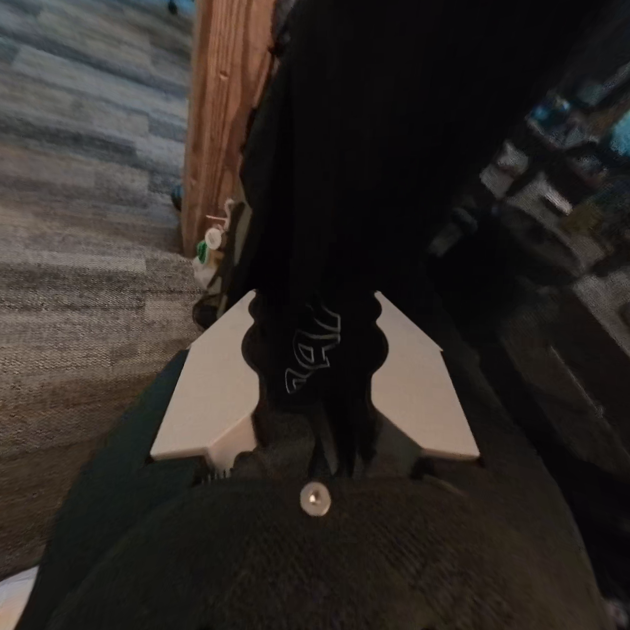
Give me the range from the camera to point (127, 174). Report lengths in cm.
The depth is 110 centimetres.

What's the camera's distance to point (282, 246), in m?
Depth: 0.15 metres.

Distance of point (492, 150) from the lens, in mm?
The depth is 110 millimetres.

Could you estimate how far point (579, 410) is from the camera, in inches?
8 inches or so.

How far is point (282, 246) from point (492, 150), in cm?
About 10 centimetres apart.

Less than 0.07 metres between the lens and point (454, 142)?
No

